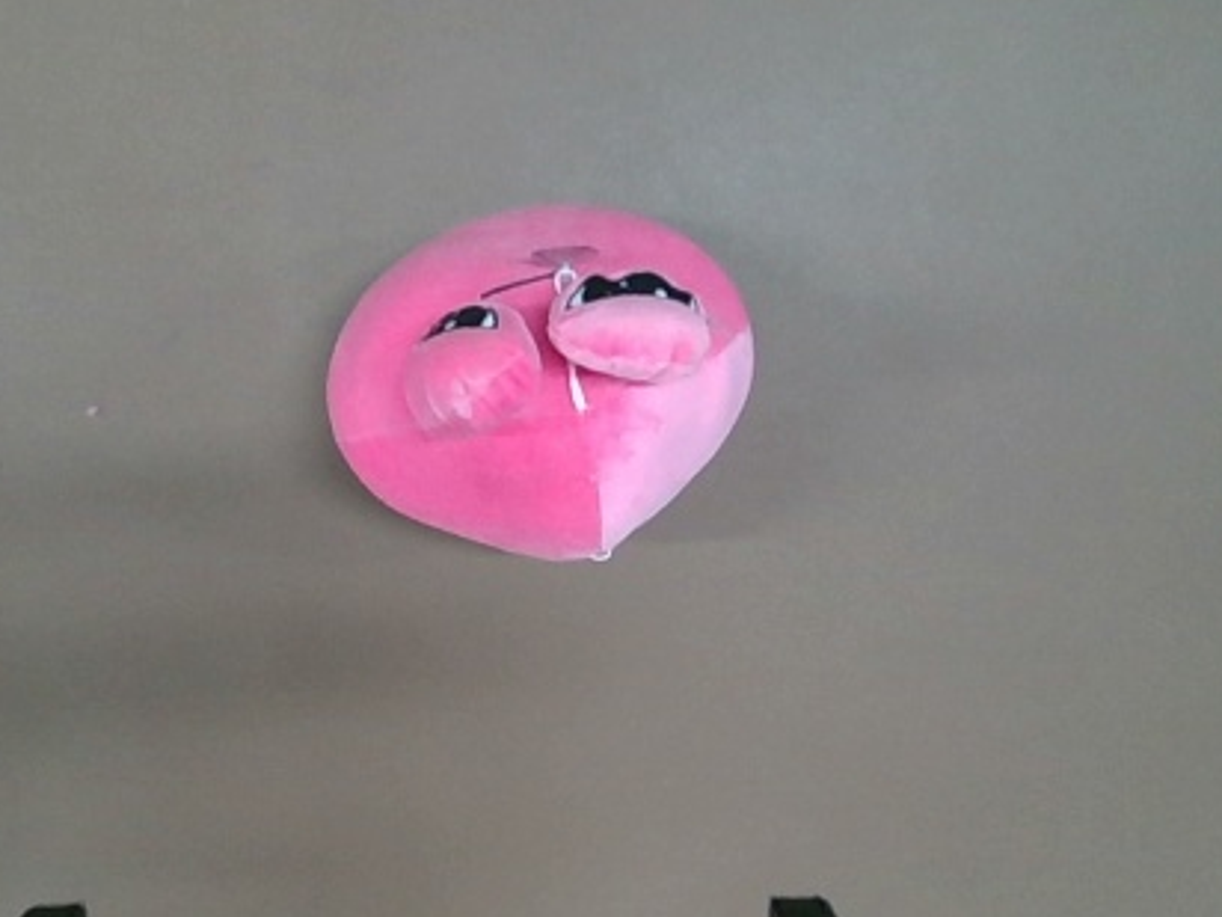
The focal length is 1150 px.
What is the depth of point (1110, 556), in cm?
59.2
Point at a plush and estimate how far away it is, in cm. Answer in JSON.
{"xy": [544, 369], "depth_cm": 42.6}
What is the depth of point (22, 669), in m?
0.614
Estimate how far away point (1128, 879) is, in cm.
62.4
